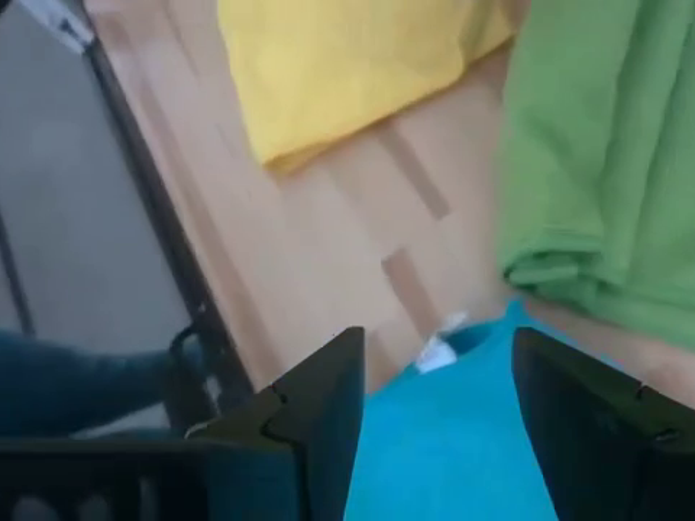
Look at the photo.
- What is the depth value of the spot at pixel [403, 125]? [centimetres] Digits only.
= 22.8
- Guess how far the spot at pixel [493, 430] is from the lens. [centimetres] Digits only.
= 18.6
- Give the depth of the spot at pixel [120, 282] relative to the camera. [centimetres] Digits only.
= 31.6
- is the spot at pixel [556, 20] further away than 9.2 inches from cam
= no
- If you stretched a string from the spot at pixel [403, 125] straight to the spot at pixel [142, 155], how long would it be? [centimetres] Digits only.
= 18.1
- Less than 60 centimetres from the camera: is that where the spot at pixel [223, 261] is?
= yes
